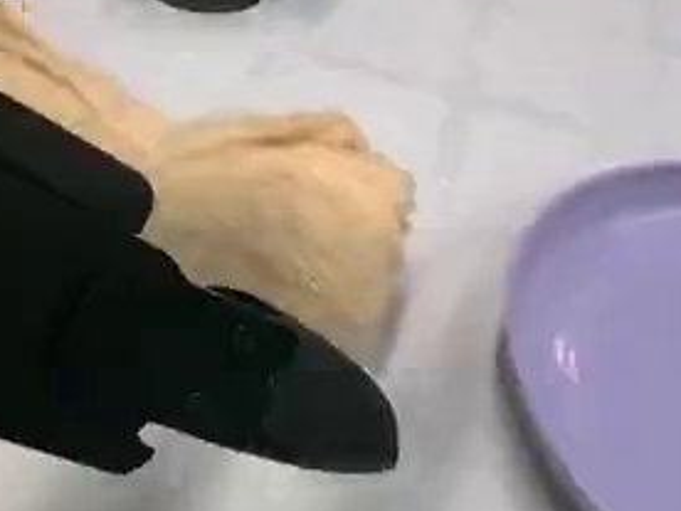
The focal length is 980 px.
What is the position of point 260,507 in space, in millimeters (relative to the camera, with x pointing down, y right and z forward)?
(65, -21, 262)

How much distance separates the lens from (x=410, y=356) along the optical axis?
12.09 inches

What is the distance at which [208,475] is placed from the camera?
0.872 feet

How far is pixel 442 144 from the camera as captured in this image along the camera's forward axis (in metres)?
0.391

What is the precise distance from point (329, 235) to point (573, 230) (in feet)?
0.342

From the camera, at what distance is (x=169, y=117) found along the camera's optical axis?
37.7 cm

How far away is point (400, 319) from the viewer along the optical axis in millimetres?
318

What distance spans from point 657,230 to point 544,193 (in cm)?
4.6

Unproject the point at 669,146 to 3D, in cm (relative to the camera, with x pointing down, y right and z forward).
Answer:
(-4.7, 14.2, 41.5)

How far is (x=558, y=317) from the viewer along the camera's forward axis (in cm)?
31.7

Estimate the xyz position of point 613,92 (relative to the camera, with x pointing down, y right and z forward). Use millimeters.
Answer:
(-75, 126, 442)

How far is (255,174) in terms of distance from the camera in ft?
0.945

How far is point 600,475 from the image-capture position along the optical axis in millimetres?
278

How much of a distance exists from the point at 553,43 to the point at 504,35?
0.025 metres

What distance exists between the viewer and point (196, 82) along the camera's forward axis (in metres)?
0.396
